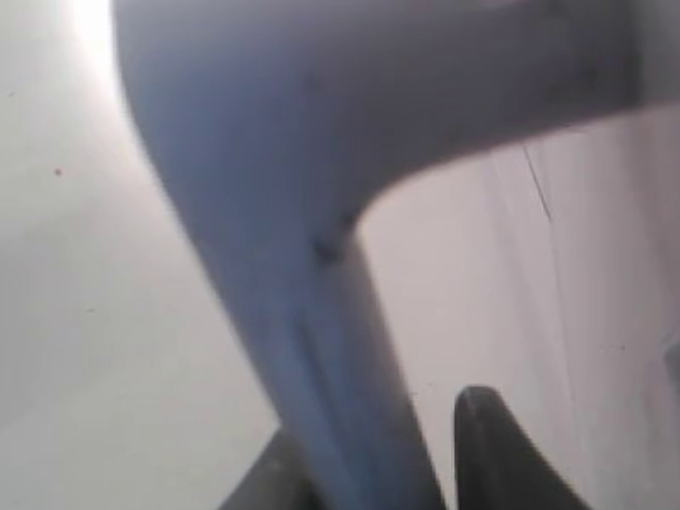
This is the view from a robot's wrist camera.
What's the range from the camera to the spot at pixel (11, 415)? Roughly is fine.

I'd estimate 35 cm.

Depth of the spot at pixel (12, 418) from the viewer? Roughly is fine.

Around 35 cm.

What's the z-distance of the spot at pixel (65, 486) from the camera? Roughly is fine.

Roughly 32 cm.

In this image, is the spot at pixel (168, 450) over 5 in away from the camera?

Yes.

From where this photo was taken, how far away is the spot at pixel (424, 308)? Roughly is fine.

Somewhere near 34 cm.

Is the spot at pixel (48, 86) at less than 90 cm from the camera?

Yes.

